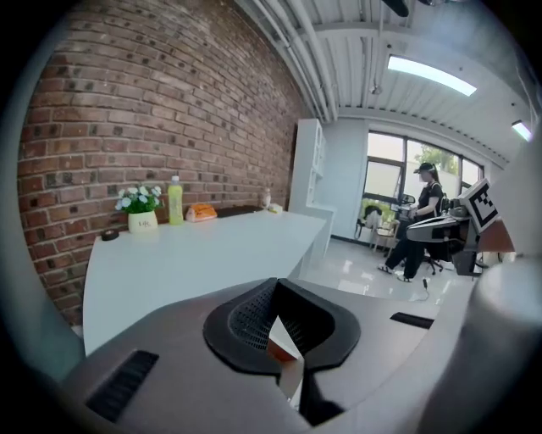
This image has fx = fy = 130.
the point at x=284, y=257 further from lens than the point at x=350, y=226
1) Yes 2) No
2)
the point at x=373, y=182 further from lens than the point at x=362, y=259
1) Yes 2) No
1)
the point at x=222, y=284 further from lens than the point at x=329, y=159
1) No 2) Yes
1)
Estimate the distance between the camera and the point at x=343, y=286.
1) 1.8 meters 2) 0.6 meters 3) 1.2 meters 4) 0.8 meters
3)
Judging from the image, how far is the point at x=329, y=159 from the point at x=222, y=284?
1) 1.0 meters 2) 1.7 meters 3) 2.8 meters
3)
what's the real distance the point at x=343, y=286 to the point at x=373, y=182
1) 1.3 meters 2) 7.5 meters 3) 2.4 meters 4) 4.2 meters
3)
